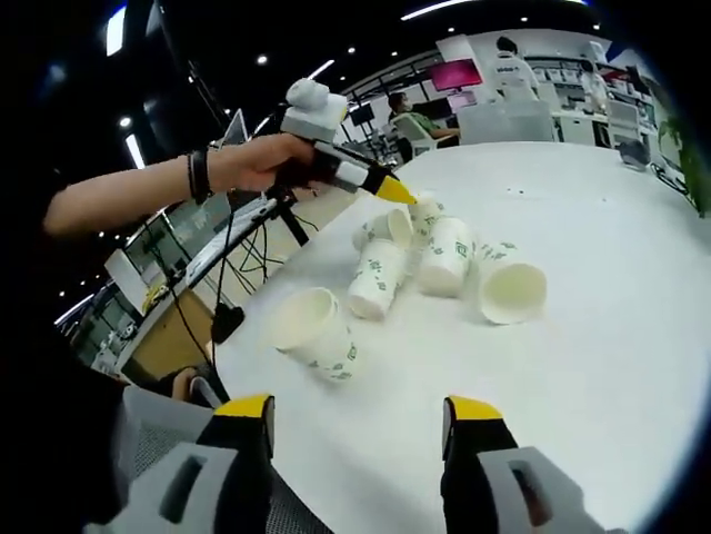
I want to know how far the wide-mouthed cup at (509, 289) is from point (457, 251). Measure in cm.
Answer: about 7.9 cm
What's the depth of the wide-mouthed cup at (509, 289) in this frame (cm)?
Answer: about 18.3 cm
How far does point (169, 305) lie from the point of view of this shot (cm)?
Answer: about 129.1 cm
How much is the distance from point (169, 305) to point (371, 206) (cm)?
Answer: about 160.1 cm
Estimate depth: point (552, 263). Measure in cm.
Answer: about 22.0 cm
Could you check which is nearer to the camera, point (364, 275) or point (393, 210)?
Answer: point (364, 275)
How long would a straight line from point (393, 210) to point (552, 263) be (cm)?
Answer: about 25.5 cm
Find the depth of point (371, 206). Measure in cm.
Answer: about 63.8 cm
